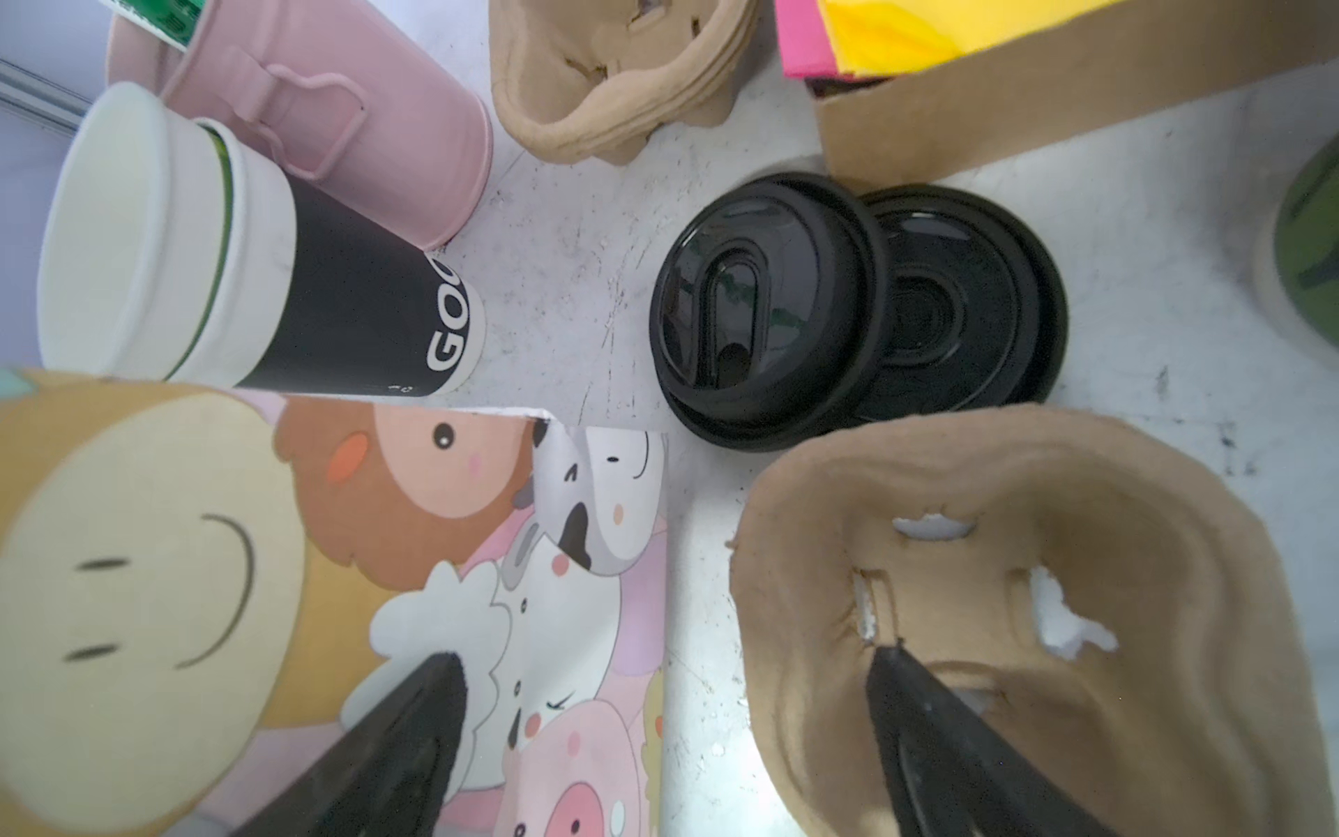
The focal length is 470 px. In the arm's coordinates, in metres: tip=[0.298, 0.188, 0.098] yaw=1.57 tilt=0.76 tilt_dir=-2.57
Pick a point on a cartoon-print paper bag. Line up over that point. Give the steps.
Cartoon-print paper bag: pixel (253, 547)
Where the gripper would land: (728, 627)
Error right in the picture ≈ -0.035 m
Error up in the picture ≈ 0.028 m
Picture right, in the arm's axes = (cos(yaw), sin(yaw)) = (cos(1.57), sin(1.57)) = (0.001, 1.000)
Picture up, in the arm's axes = (-sin(yaw), cos(yaw)) = (-1.000, 0.001)
Move = error right * picture right + error up * picture up = -0.035 * (0.001, 1.000) + 0.028 * (-1.000, 0.001) = (-0.028, -0.035) m
Target = tip + move = (0.298, 0.188) + (-0.028, -0.035) = (0.270, 0.153) m
Distance to move = sqrt((-0.028)^2 + (-0.035)^2) = 0.045 m
Lined up to begin with (within 0.02 m)? 0.045 >= 0.02, so no
